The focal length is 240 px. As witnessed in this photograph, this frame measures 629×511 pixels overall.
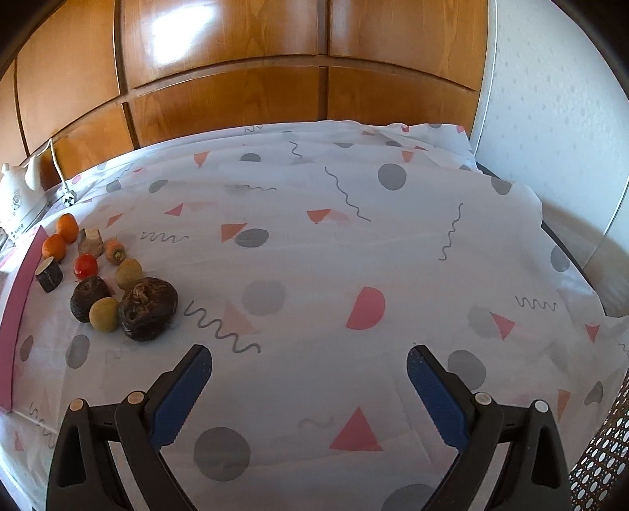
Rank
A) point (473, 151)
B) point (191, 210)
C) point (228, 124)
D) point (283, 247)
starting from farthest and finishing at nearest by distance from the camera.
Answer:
1. point (473, 151)
2. point (228, 124)
3. point (191, 210)
4. point (283, 247)

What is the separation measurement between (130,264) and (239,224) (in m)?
0.11

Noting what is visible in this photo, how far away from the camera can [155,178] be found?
0.953 feet

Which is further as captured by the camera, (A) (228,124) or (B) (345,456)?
(A) (228,124)

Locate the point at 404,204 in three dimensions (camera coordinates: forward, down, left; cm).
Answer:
(23.9, -5.4, -9.4)

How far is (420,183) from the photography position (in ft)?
0.77

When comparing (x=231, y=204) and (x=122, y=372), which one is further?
(x=231, y=204)

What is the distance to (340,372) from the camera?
122mm

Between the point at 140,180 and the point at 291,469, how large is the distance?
1.274 feet

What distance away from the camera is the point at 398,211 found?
0.24 meters

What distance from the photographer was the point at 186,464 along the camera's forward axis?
0.246 feet

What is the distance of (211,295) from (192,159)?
23.6cm

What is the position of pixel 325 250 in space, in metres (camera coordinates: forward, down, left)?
(0.196, -0.004, -0.009)

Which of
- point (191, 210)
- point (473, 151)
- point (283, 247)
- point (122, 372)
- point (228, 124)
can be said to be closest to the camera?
point (122, 372)

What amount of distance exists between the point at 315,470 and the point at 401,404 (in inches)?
2.28

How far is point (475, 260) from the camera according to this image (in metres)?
0.19

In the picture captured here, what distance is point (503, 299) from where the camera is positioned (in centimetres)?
16.1

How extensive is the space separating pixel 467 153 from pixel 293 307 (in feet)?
1.42

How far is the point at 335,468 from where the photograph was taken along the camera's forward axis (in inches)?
3.24

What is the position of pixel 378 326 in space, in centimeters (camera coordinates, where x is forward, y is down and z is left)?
(14.5, 4.4, -4.0)

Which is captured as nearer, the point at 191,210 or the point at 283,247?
the point at 283,247

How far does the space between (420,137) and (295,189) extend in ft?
0.91

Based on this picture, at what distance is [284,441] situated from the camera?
0.09 m
